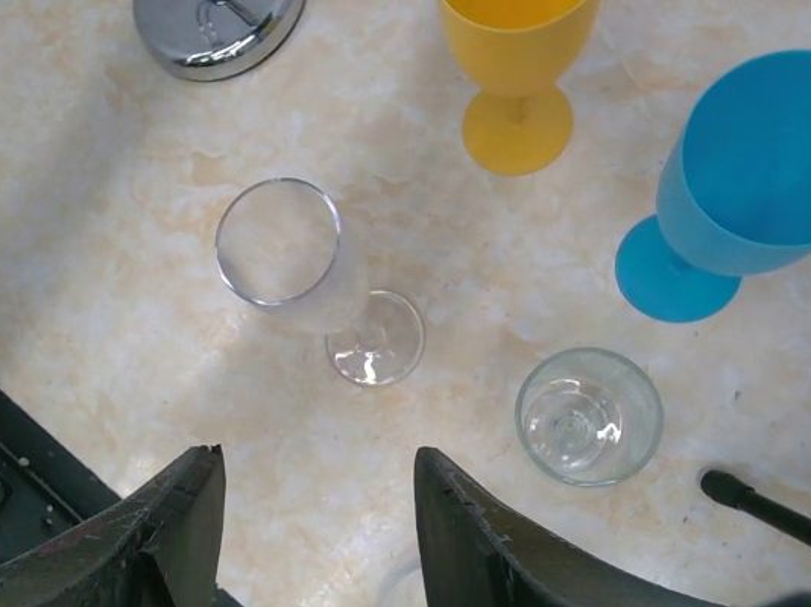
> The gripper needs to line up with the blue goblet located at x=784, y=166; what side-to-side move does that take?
right 22.0 cm
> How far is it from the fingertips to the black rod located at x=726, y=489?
about 32.9 cm
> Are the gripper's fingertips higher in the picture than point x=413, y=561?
yes
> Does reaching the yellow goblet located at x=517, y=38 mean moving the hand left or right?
right
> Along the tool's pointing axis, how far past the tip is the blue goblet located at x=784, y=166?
about 19.2 cm
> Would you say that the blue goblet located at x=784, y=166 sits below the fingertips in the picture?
no
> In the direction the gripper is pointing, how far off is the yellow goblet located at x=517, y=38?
about 23.3 cm
